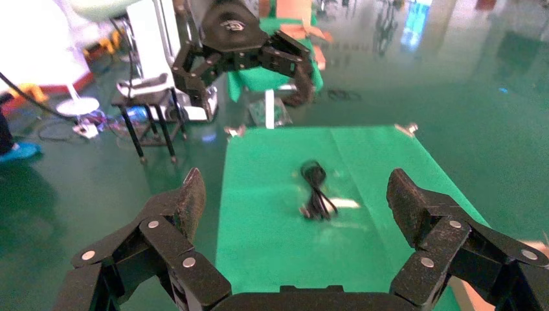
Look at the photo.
(1) What is the distance between the camera and the spot at pixel (404, 133)?
Solution: 921 mm
